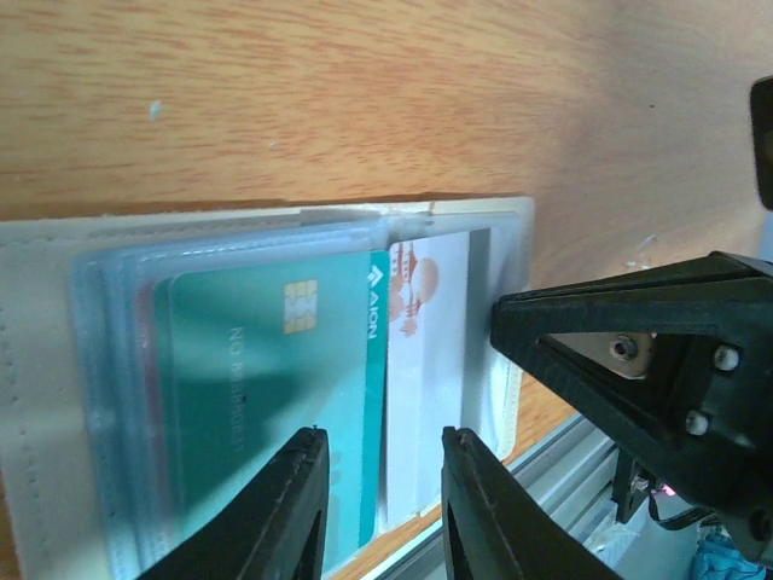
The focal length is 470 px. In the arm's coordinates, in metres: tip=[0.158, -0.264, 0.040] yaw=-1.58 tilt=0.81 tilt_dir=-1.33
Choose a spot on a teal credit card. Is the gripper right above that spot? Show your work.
Teal credit card: pixel (272, 349)
Spot straight below the gripper: (315, 410)
Error right in the picture ≈ -0.010 m
Error up in the picture ≈ 0.018 m
Picture right, in the arm's axes = (cos(yaw), sin(yaw)) = (cos(-1.58), sin(-1.58)) = (-0.009, -1.000)
Picture up, in the arm's axes = (-sin(yaw), cos(yaw)) = (1.000, -0.009)
Move = error right × picture right + error up × picture up = -0.010 × (-0.009, -1.000) + 0.018 × (1.000, -0.009) = (0.018, 0.010) m
New position = tip + move = (0.158, -0.264) + (0.018, 0.010) = (0.176, -0.254) m
Distance to move = √(0.018² + 0.010²) = 0.021 m
Lined up (within 0.02 m)? 0.021 ≥ 0.02, so no
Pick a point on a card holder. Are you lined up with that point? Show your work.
Card holder: pixel (52, 494)
Spot straight below the gripper: (315, 410)
Error right in the picture ≈ -0.051 m
Error up in the picture ≈ 0.001 m
Picture right, in the arm's axes = (cos(yaw), sin(yaw)) = (cos(-1.58), sin(-1.58)) = (-0.009, -1.000)
Picture up, in the arm's axes = (-sin(yaw), cos(yaw)) = (1.000, -0.009)
Move = error right × picture right + error up × picture up = -0.051 × (-0.009, -1.000) + 0.001 × (1.000, -0.009) = (0.001, 0.051) m
New position = tip + move = (0.158, -0.264) + (0.001, 0.051) = (0.159, -0.213) m
Distance to move = √(0.001² + 0.051²) = 0.051 m
Lined up (within 0.02 m)? 0.051 ≥ 0.02, so no
